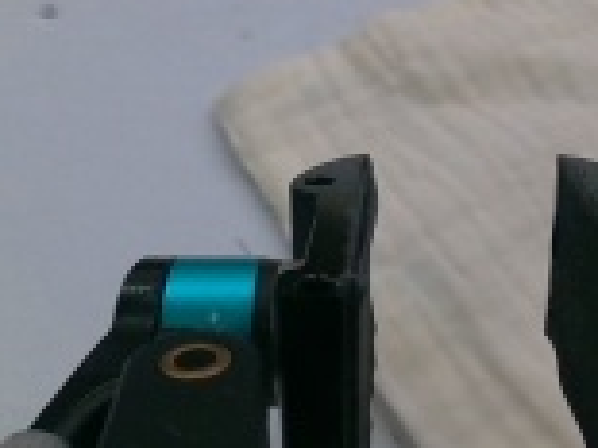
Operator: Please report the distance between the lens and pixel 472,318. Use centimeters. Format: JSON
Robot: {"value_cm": 18.6}
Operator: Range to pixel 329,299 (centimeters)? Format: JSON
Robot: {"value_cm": 7.7}
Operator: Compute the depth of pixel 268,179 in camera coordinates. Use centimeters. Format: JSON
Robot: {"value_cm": 21.0}
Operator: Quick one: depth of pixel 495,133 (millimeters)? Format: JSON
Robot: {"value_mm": 215}
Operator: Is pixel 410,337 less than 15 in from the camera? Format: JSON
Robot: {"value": true}
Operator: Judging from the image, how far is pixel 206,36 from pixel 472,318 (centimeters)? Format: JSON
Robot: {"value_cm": 11.3}
